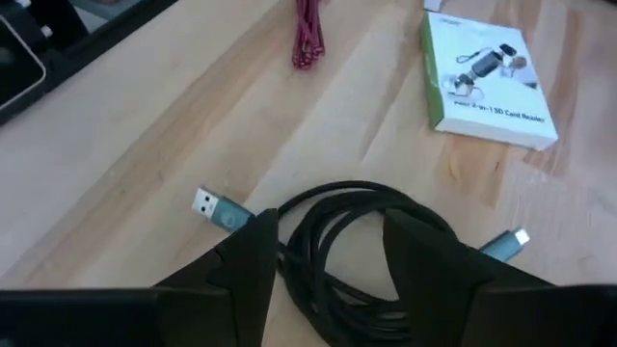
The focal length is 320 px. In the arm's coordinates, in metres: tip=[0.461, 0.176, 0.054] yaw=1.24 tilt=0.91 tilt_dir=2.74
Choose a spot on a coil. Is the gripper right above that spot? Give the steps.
Coil: at (348, 240)
Where the gripper would land: (320, 262)
Gap right in the image ≈ 0.018 m
Gap up in the image ≈ 0.017 m
Image right, in the arm's axes = (cos(yaw), sin(yaw)) = (cos(1.24), sin(1.24)) = (0.325, 0.946)
Image up, in the arm's axes = (-sin(yaw), cos(yaw)) = (-0.946, 0.325)
Move = gap right · image right + gap up · image up = 0.018 · (0.325, 0.946) + 0.017 · (-0.946, 0.325) = (-0.010, 0.023) m
Goal = tip + move = (0.461, 0.176) + (-0.010, 0.023) = (0.451, 0.199) m
Length of the move = √((-0.010)² + 0.023²) = 0.025 m
Lined up (within 0.02 m)? 0.025 ≥ 0.02, so no
